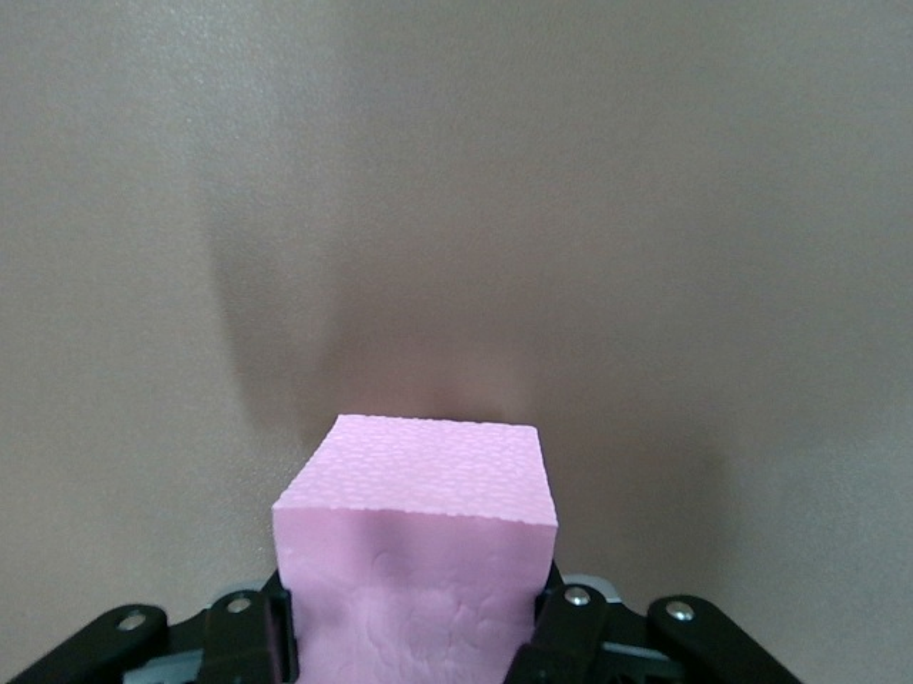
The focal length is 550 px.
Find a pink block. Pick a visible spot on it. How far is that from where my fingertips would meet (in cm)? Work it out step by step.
Where the fingertips would meet: pixel (423, 545), depth ≈ 16.4 cm
Pink block: pixel (417, 526), depth ≈ 11.4 cm
Forward = object depth − fingertip depth = 11.4 − 16.4 = -5.0 cm
Right of the fingertips ≈ 0.2 cm
Down from the fingertips ≈ -2.2 cm
Total distance = √(forward² + right² + down²) = √((-5.0)² + 0.2² + (-2.2)²) = 5.5 cm
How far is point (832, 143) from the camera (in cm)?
16.4
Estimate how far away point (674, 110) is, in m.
0.157
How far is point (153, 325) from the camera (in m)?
0.157
